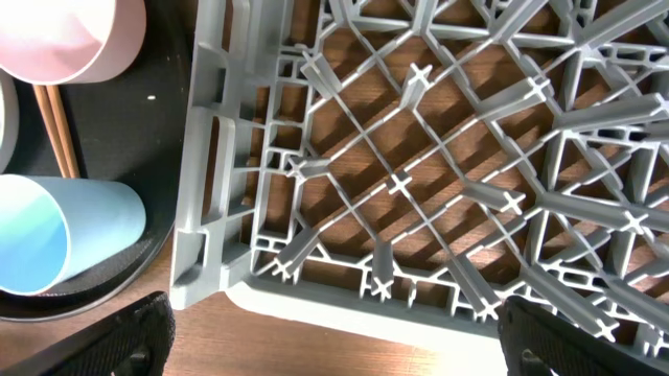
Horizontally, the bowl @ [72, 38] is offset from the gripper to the left.
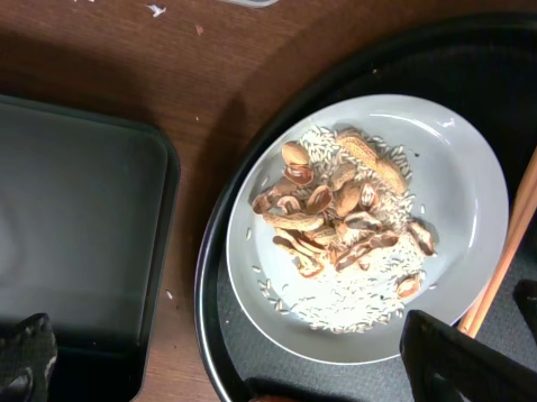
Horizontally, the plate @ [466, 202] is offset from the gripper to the right.
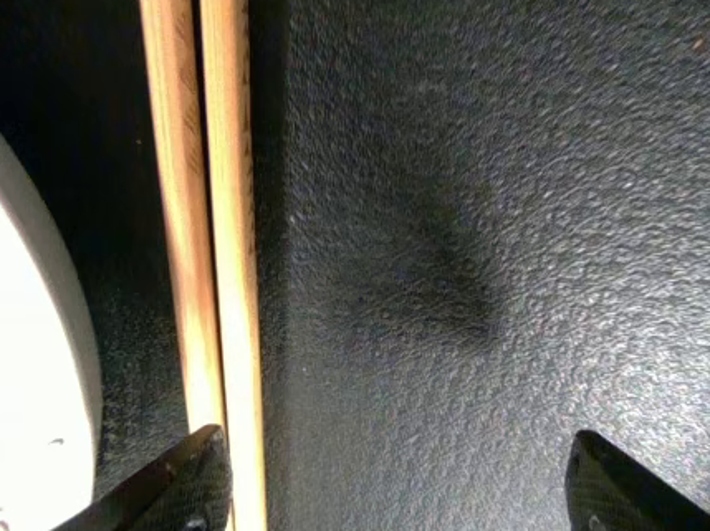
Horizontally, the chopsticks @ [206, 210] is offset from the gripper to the left.
